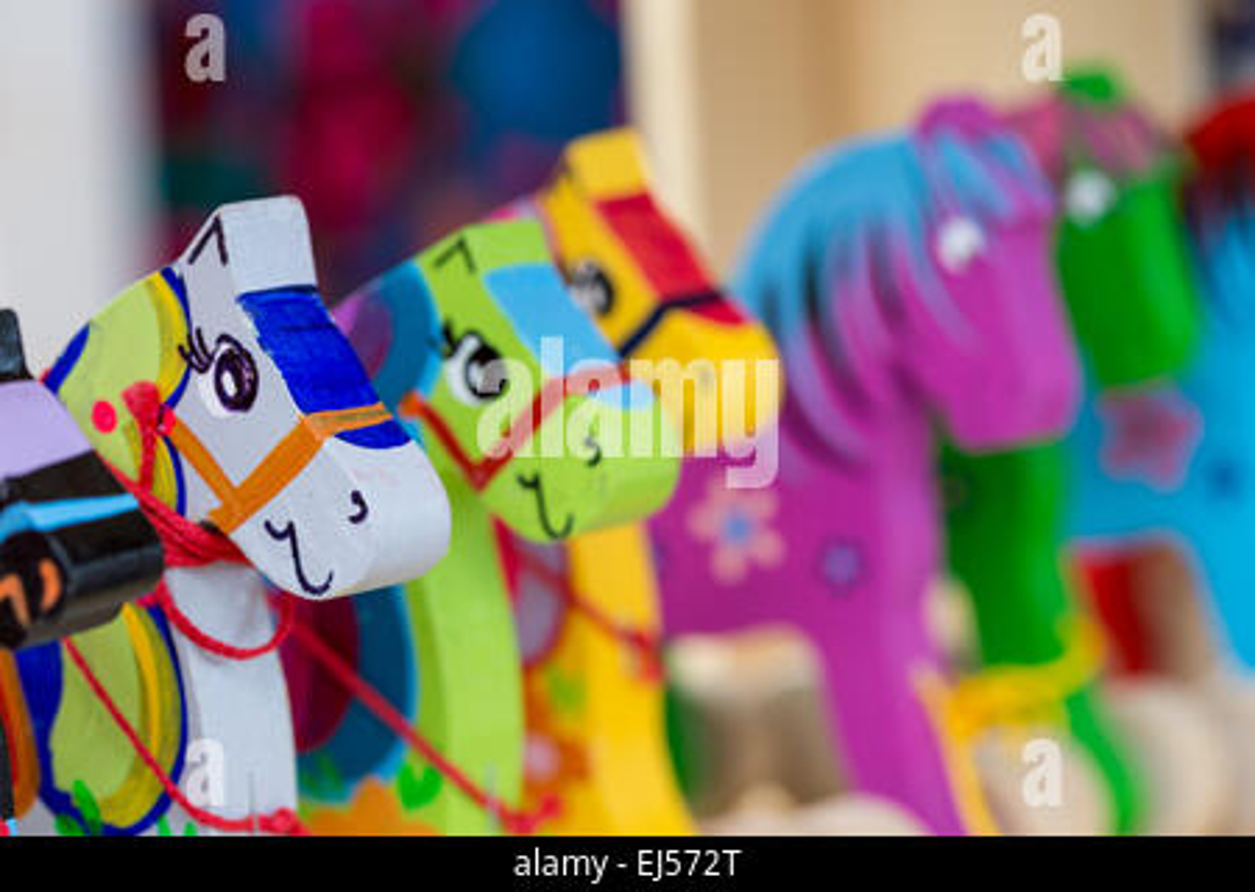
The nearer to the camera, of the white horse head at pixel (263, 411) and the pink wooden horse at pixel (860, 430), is the white horse head.
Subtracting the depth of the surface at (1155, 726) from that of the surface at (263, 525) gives -235 mm.
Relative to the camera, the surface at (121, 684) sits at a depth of 474 mm.
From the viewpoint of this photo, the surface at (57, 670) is 483 mm away.
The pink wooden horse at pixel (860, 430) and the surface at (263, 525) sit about 196 mm from each other.
